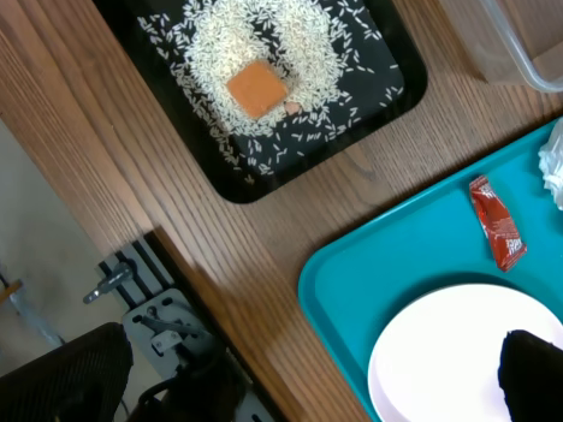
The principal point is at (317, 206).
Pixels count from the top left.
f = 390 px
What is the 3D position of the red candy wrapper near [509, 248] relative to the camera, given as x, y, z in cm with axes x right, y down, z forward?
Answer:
(16.4, 3.6, 33.2)
